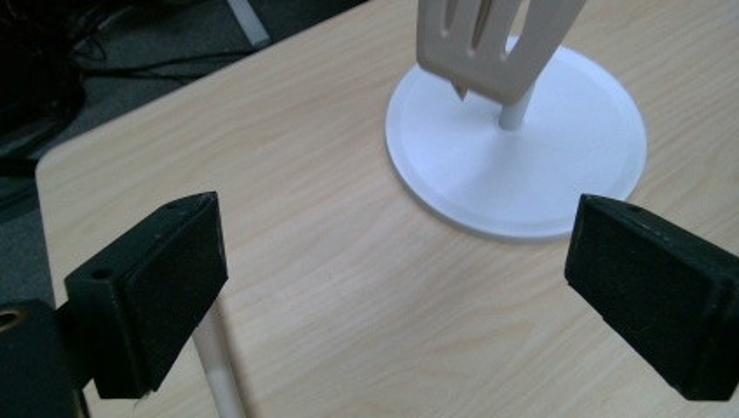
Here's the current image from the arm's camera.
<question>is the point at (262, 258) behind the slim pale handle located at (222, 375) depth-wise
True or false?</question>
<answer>True</answer>
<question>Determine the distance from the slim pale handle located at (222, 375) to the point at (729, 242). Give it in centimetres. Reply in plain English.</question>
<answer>The straight-line distance between the slim pale handle located at (222, 375) and the point at (729, 242) is 36.6 cm.</answer>
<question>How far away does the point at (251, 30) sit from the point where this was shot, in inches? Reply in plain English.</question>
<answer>The point at (251, 30) is at a depth of 53.2 in.</answer>
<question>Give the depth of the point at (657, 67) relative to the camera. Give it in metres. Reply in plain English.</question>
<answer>The z-distance from the camera to the point at (657, 67) is 0.346 m.</answer>
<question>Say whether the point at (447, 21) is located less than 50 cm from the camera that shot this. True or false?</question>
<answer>True</answer>
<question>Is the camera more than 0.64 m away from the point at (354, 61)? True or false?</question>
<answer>False</answer>
